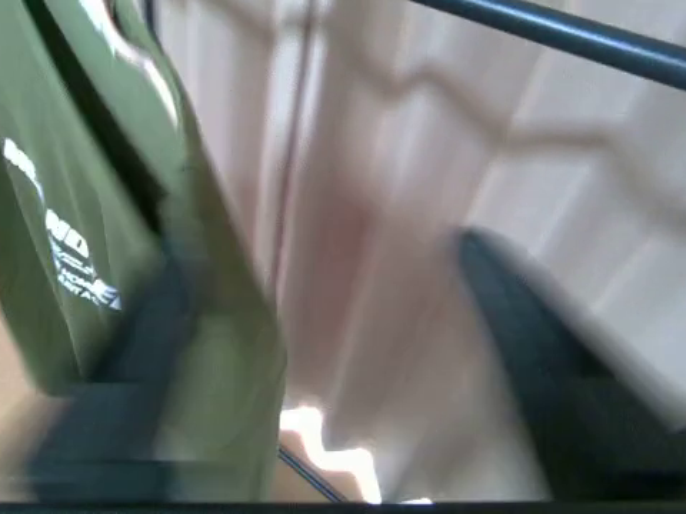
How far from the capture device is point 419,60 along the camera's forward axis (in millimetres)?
585

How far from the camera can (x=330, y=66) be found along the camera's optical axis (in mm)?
621

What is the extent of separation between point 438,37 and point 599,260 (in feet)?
1.10

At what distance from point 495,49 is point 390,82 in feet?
0.54

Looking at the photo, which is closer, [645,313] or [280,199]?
[645,313]

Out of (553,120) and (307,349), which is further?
(307,349)

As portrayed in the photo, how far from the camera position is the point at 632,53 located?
0.31 metres

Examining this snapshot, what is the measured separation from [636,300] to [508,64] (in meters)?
0.33

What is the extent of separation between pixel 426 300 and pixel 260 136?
429mm

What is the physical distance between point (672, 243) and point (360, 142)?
1.365ft

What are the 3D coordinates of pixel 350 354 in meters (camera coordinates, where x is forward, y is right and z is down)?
(0.996, 0.017, 0.211)

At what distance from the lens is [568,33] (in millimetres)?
318

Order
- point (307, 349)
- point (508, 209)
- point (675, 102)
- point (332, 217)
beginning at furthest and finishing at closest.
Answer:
point (307, 349)
point (332, 217)
point (508, 209)
point (675, 102)

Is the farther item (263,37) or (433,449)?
(433,449)

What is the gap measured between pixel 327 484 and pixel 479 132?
95.2 cm

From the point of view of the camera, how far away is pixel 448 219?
0.69 metres

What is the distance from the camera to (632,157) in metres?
0.51

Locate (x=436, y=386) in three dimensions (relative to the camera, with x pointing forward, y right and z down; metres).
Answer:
(0.889, 0.175, 0.245)

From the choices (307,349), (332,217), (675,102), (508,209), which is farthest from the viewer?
(307,349)

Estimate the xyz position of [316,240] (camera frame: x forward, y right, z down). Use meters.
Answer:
(0.869, -0.049, -0.029)

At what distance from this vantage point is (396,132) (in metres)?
0.66

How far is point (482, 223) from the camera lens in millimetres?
662

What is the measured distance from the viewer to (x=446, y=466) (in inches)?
39.74
